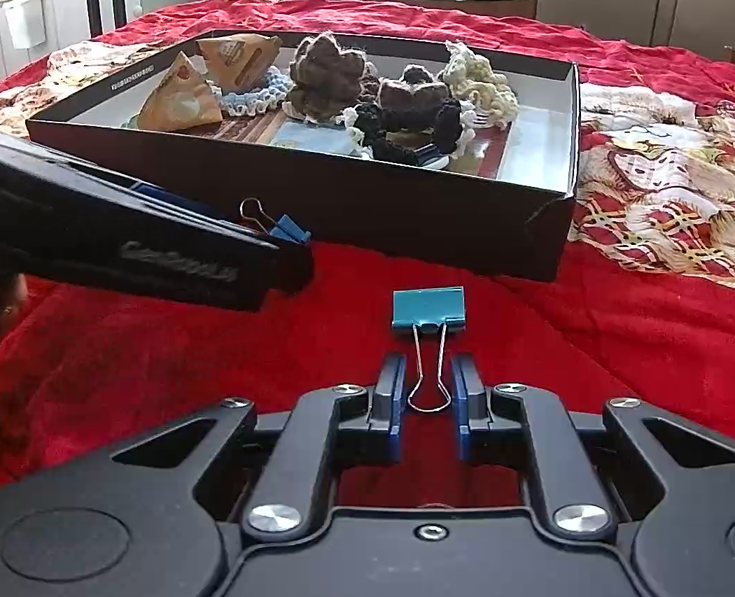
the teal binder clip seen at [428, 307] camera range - 18.4 cm
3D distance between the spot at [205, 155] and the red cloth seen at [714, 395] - 23.3 cm
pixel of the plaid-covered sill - plaid-covered sill not found
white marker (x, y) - not visible
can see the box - yep
